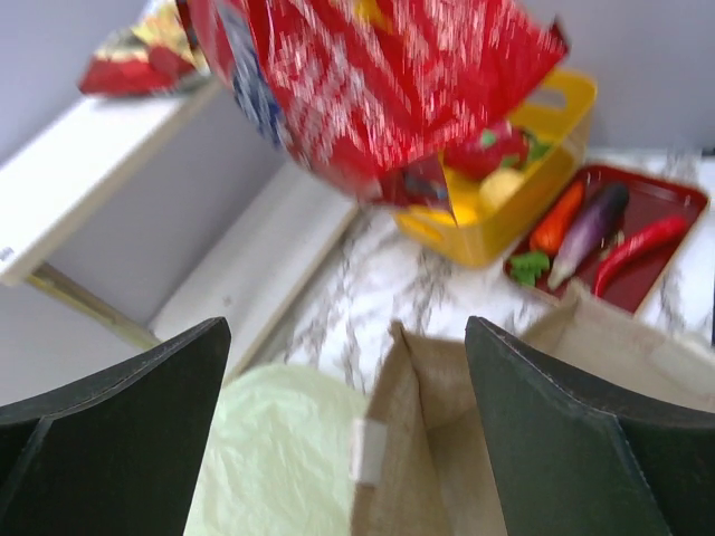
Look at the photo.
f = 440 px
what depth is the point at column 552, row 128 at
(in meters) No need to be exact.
I'd estimate 0.69 meters.
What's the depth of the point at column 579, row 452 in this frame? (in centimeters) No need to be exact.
Close to 7 centimeters.
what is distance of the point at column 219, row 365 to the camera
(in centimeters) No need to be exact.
About 14 centimeters from the camera.
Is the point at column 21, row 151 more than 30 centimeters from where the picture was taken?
yep
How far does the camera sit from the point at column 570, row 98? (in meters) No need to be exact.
About 0.64 meters.
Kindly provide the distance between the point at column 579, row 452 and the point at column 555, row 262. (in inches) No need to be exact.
That's roughly 21 inches.
